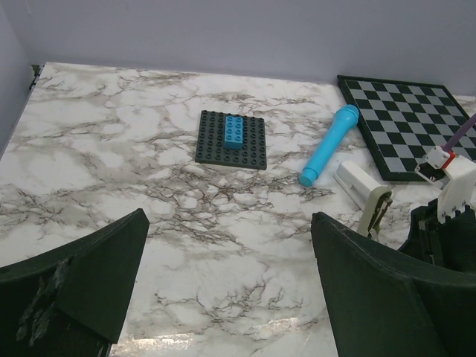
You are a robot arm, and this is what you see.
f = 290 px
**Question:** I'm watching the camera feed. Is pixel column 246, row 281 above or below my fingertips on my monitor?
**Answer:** below

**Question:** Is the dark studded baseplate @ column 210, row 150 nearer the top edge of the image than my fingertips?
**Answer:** yes

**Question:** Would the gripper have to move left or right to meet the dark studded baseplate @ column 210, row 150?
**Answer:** left

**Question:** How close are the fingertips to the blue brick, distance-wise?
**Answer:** 41.0 centimeters

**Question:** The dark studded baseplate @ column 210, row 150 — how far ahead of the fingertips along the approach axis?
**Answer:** 29.4 centimeters

